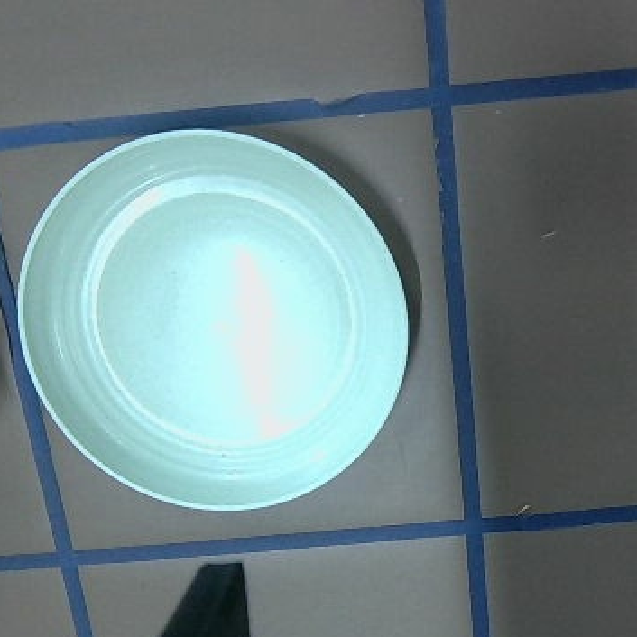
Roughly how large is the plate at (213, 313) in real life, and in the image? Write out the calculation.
Actual span ≈ 19.6 cm
Edge pixels: (20, 320), (406, 320)
Span in the image = 406 − 20 = 386 px
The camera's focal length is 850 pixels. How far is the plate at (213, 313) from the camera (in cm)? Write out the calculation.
Distance from the camera = focal length × actual span / span in the image = 850 × 19.6 / 386 = 43.2 cm
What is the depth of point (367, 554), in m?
0.493
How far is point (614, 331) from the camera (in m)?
0.454
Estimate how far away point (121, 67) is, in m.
0.416
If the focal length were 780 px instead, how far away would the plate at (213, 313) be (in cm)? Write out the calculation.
Distance from the camera = focal length × actual span / span in the image = 780 × 19.6 / 386 = 39.6 cm
